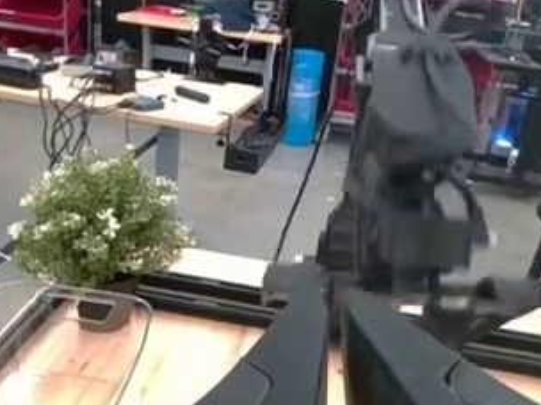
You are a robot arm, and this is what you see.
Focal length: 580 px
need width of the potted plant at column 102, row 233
7.0 inches
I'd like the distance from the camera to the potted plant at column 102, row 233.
24.3 inches
